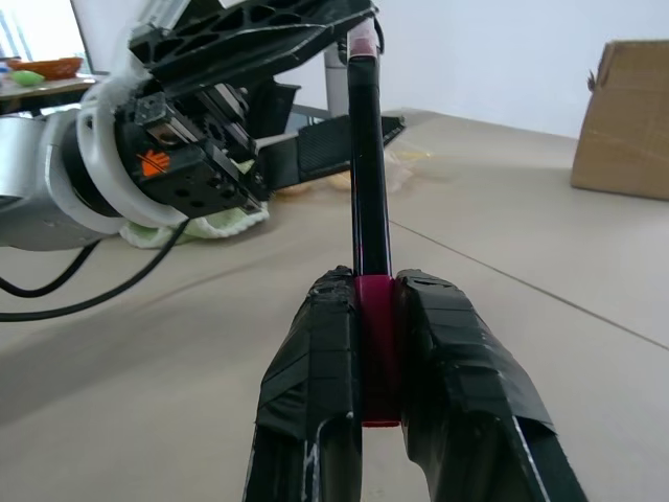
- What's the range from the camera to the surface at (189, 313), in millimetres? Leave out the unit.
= 274
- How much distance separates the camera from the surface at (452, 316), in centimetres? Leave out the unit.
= 7.0
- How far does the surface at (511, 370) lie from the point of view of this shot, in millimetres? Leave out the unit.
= 62
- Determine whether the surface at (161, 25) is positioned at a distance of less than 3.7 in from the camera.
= nope
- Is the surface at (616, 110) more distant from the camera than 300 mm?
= yep
